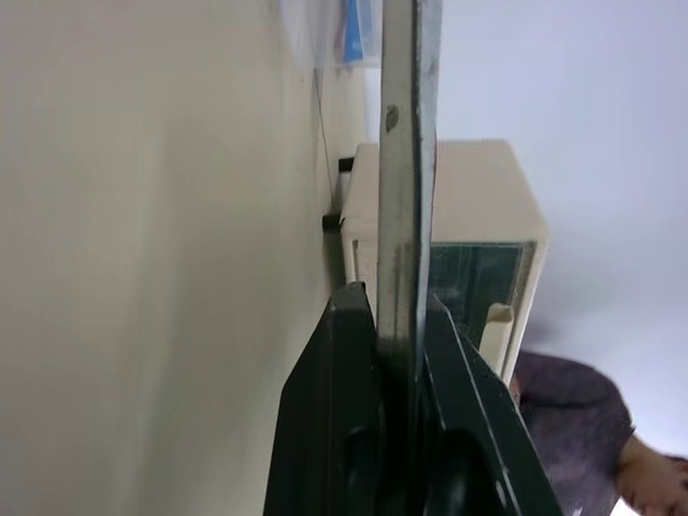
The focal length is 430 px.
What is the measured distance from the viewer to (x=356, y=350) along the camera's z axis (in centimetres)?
6.5

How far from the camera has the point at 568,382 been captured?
898 mm

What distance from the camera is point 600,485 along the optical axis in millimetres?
902

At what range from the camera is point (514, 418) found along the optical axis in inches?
2.37

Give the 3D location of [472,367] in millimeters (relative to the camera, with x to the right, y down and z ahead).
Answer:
(20, 16, 65)

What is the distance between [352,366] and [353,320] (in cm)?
1.1

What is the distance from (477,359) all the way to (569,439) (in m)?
1.01

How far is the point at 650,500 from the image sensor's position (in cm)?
86.4

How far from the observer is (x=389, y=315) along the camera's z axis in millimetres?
62

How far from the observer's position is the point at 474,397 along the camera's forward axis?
60 millimetres

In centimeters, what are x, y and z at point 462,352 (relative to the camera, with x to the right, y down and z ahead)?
(1.9, 1.5, 6.7)

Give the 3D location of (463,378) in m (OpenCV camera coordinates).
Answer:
(0.018, 0.017, 0.062)

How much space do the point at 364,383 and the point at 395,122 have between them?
3.6 centimetres

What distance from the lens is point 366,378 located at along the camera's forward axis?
0.06 meters

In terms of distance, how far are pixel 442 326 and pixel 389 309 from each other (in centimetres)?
1.4

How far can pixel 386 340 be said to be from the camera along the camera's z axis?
2.46 inches
